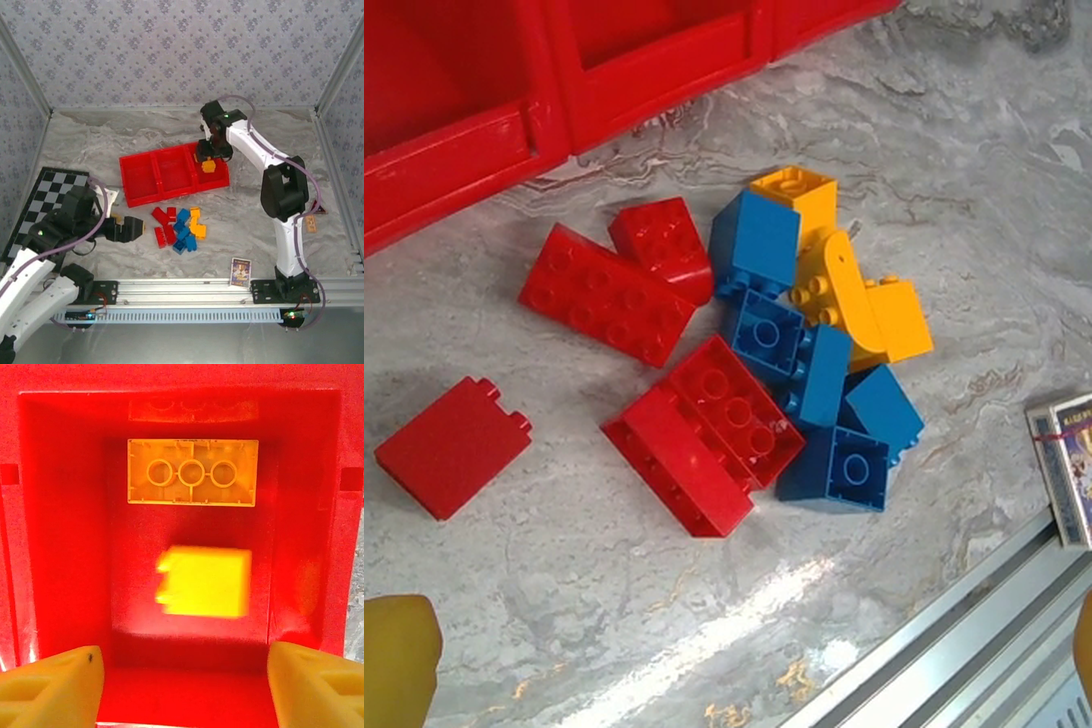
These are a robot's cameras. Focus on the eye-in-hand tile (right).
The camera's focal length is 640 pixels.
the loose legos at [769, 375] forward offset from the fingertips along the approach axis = 19.5 centimetres
